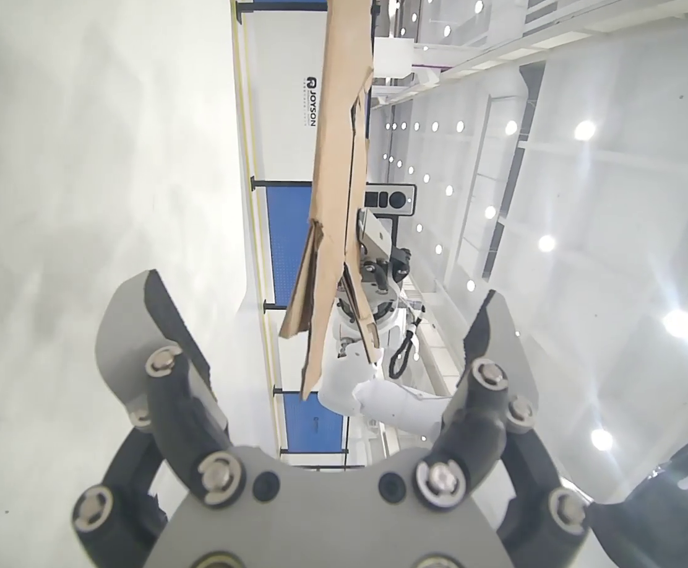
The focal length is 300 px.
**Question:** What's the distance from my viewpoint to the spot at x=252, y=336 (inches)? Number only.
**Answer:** 124.1

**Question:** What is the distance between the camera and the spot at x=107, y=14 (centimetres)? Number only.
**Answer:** 20.5

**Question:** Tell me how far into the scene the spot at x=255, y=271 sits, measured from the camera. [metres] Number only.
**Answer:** 3.240

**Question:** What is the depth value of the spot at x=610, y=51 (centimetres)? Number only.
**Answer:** 308.6

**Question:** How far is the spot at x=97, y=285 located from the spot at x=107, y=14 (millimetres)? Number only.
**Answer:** 218

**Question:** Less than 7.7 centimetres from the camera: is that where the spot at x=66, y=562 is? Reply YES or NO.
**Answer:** NO

